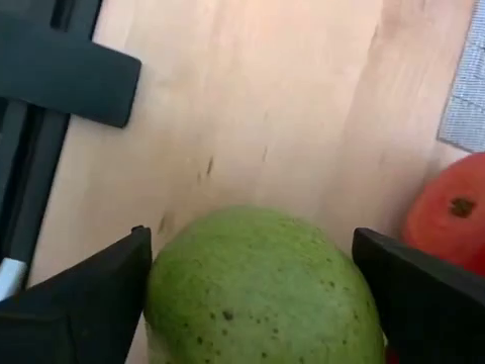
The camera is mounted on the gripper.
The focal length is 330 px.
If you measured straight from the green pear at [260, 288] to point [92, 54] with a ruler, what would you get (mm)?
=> ~93 millimetres
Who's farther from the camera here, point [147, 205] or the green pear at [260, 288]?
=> point [147, 205]
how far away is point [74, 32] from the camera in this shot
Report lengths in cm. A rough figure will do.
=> ~11 centimetres
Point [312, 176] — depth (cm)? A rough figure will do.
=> ~14 centimetres
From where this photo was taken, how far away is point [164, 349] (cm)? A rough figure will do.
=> ~8 centimetres
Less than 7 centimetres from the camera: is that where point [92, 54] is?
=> no
